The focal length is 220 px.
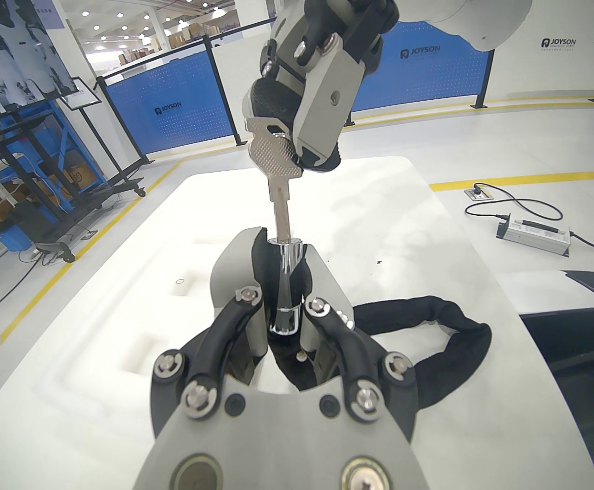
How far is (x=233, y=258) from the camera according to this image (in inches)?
4.41

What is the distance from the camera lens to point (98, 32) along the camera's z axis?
2945 mm

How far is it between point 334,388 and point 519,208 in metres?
1.66

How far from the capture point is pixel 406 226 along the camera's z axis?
0.35m

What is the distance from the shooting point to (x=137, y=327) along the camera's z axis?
0.24 m

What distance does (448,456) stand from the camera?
0.15 metres

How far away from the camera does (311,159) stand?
108 mm

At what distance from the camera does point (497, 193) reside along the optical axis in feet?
4.06

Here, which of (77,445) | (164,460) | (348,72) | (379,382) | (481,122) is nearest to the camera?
(164,460)

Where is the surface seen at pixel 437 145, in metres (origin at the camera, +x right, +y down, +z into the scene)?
(1.323, -0.889, 1.840)

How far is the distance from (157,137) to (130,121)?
0.39m

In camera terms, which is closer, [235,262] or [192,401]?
[192,401]

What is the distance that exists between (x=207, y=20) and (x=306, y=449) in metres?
5.20

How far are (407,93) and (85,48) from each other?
14.003 ft

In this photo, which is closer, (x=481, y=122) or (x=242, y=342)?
(x=242, y=342)

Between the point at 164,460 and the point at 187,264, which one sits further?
the point at 187,264

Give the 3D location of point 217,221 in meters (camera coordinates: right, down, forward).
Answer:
(-0.112, -0.047, 0.374)

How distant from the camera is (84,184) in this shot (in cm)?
240.6

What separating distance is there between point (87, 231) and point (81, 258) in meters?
0.48

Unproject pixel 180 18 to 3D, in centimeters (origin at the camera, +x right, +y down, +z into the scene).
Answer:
(-172.8, -387.7, 341.8)

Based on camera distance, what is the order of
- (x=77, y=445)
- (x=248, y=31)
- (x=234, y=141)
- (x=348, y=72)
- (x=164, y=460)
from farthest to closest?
(x=234, y=141) → (x=248, y=31) → (x=77, y=445) → (x=348, y=72) → (x=164, y=460)

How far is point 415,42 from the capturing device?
203.9cm

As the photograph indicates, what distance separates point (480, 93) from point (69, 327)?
3.64 m
